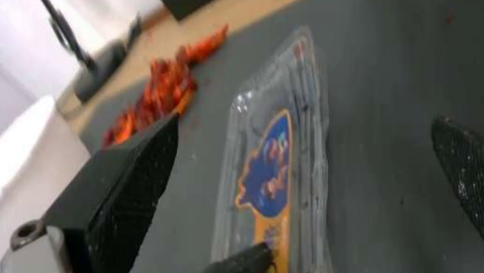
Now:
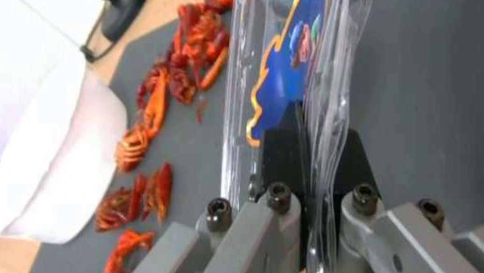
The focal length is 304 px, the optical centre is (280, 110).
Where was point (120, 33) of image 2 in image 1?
[92, 93]
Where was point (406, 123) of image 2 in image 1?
[334, 126]
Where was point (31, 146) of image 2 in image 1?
out of view
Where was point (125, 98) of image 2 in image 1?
[91, 146]
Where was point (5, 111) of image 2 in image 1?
out of view
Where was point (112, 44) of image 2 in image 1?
[83, 103]
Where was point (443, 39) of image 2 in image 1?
[363, 65]
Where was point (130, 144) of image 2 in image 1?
hidden
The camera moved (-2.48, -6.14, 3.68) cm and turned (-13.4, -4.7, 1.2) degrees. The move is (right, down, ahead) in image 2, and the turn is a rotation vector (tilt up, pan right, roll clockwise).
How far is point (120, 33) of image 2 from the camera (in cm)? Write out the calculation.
Match in image 1: (92, 93)
Lens distortion: small, but non-square pixels can throw off triangulation
Depth ~ 69.4 cm
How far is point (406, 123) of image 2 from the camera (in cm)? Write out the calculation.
Match in image 1: (334, 126)
Lens distortion: small
With the camera's turn undone = (334, 126) rotated by (13.4, 4.7, -1.2) degrees = (361, 52)
Disparity in y = 52 - 123 = -71 px
Pixels from centre = 52 - 110 = -58 px
Depth = (focal length * move down - pixels from centre * move ahead) / disparity = (304 * (-6.14) - (-58) * 3.68) / (-71) = (-1866.56 - (-213.44)) / (-71) = -1653.12 / (-71) = 23.3 cm
